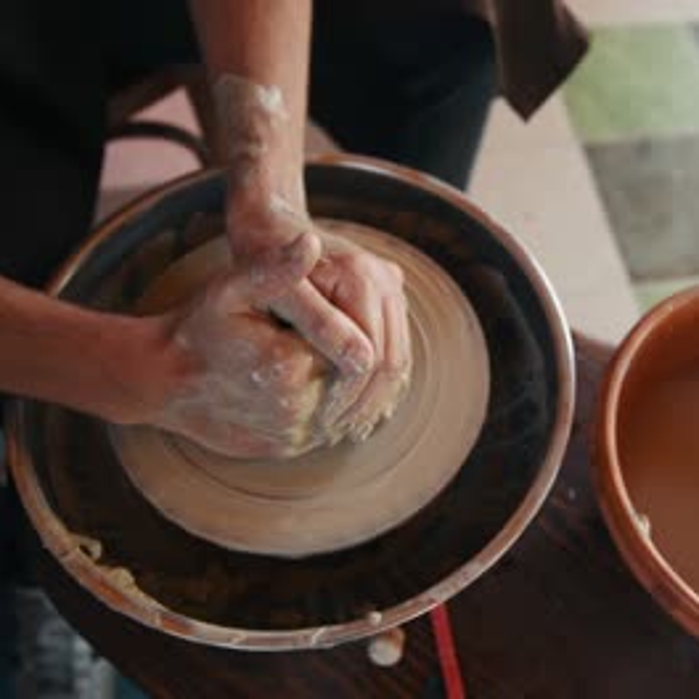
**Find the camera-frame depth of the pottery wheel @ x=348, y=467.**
79.7 cm

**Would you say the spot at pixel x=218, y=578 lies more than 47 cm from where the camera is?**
yep

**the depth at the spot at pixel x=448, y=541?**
76.7 cm

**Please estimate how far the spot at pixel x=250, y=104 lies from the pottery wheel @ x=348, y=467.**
26.3 cm

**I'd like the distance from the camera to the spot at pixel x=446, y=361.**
83.5 cm

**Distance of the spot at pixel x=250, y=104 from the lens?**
82.7 cm

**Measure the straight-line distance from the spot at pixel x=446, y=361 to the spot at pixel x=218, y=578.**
21.6 cm

